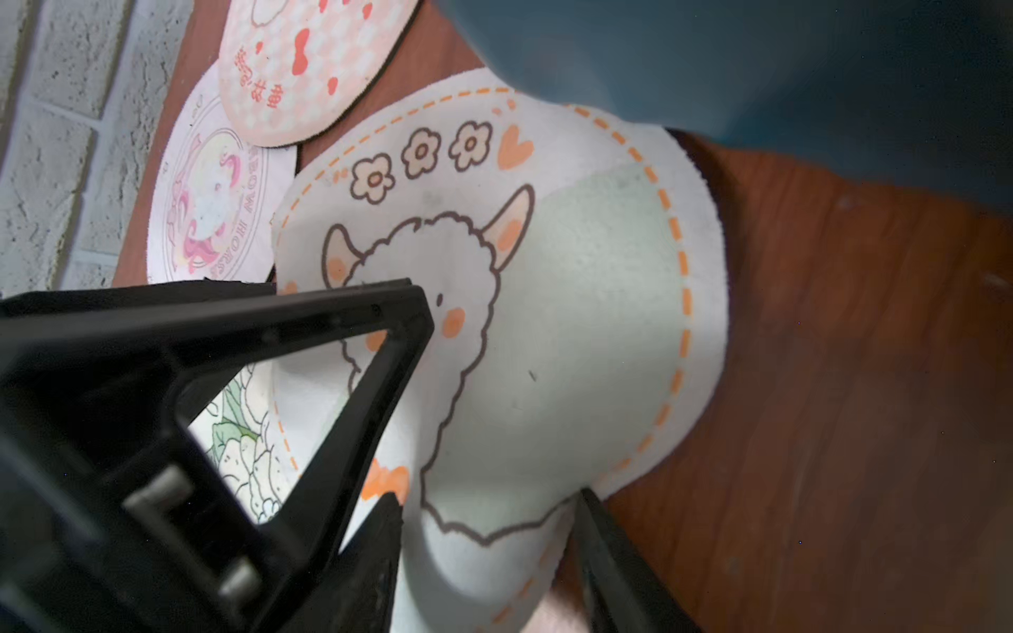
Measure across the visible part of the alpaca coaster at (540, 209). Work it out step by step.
Physical span: about 13.6 cm
Edges: (450, 78), (571, 523)
Span in the image = sqrt((571 - 450)^2 + (523 - 78)^2) = 461 px
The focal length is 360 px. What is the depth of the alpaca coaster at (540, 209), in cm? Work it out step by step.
Depth = focal length * physical span / span in the image = 360 * 13.6 / 461 = 10.6 cm
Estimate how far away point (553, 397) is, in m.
0.096
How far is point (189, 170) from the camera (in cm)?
21.4
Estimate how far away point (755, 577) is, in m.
0.075
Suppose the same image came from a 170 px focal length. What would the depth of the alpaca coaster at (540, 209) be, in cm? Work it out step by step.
Depth = focal length * physical span / span in the image = 170 * 13.6 / 461 = 5.0 cm
